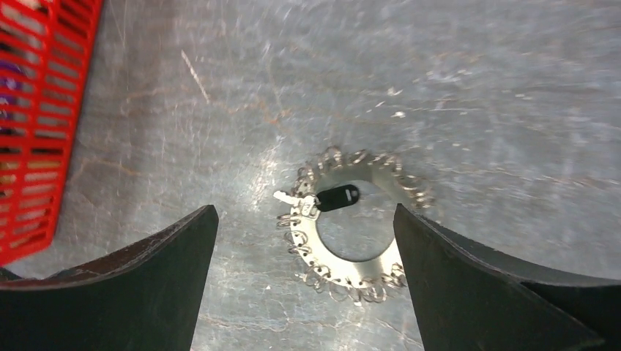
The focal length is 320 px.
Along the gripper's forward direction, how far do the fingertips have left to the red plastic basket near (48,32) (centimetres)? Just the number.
22.8
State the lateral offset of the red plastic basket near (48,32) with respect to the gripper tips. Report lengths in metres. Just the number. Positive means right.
-0.254
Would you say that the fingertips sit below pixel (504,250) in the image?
no
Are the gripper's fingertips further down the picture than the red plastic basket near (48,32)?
yes
